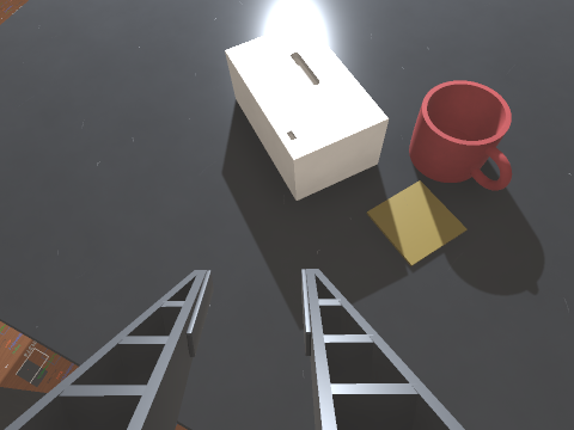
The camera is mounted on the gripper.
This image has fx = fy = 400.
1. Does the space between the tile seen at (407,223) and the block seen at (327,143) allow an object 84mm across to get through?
no
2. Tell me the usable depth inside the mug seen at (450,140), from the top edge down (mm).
63
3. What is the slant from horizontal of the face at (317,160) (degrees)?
90
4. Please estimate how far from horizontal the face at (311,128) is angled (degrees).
0
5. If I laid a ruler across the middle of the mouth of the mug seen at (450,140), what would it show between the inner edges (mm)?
73
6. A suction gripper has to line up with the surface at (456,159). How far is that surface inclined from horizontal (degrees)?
89
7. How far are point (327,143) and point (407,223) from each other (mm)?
118
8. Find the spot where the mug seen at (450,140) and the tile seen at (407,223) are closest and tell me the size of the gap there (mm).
11
